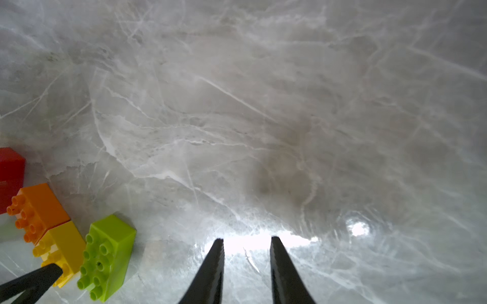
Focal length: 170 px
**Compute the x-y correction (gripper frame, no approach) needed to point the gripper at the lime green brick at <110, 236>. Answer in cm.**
left 11.2 cm and down 3.7 cm

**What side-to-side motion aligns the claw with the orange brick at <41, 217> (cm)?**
left 19.9 cm

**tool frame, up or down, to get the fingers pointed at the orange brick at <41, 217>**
down

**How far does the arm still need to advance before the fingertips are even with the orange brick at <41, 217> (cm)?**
approx. 5.8 cm

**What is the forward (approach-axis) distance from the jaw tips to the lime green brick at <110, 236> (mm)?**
approx. 35 mm

